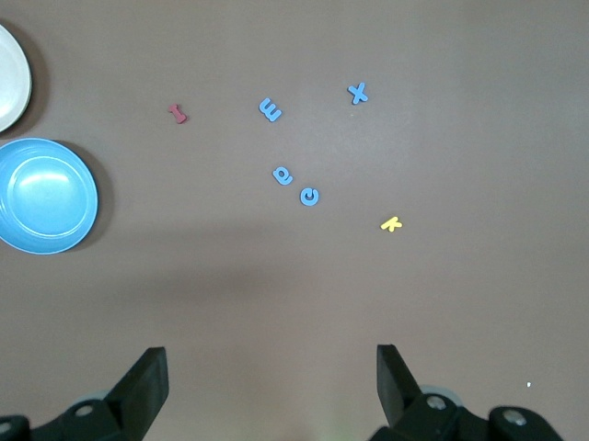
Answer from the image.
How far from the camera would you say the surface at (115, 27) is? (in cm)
It's 58.9cm away.
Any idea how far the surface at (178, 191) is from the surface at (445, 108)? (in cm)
About 49.1cm.
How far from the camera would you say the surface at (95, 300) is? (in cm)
Depth: 65.5cm.
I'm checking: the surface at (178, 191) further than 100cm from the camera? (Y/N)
N
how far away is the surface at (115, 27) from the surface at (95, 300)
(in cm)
Approximately 48.3cm.
